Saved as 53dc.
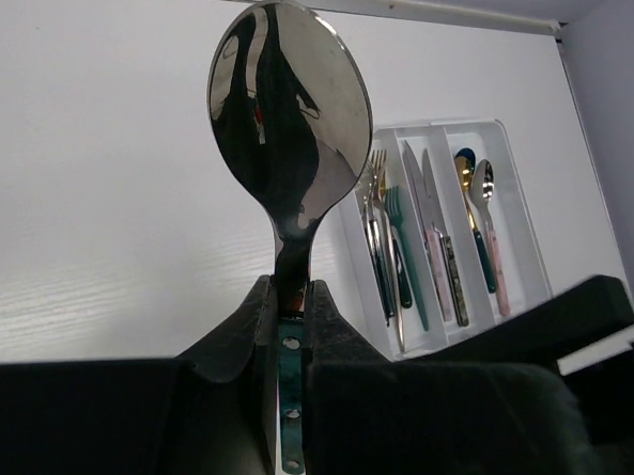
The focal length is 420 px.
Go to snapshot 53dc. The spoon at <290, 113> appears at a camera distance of 10.3 centimeters.
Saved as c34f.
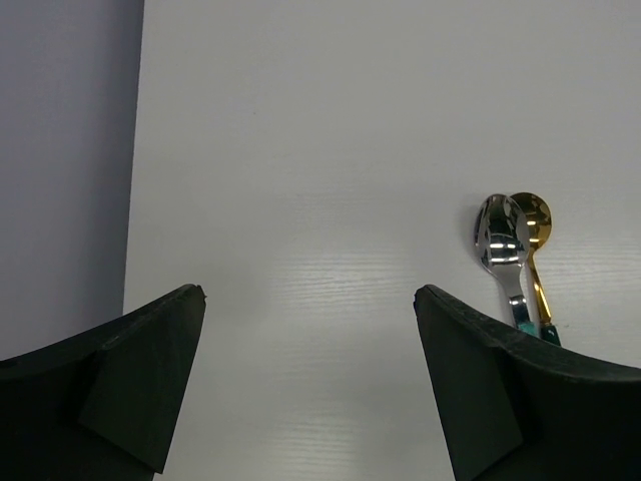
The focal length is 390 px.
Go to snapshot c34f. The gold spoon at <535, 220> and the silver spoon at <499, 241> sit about 3.3 centimeters from each other.
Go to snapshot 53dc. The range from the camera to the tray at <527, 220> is 57.9 centimeters.
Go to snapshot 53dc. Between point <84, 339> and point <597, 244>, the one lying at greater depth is point <597, 244>.
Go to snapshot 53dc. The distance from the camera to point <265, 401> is 8.4 centimeters.
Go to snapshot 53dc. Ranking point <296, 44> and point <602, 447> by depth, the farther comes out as point <602, 447>.
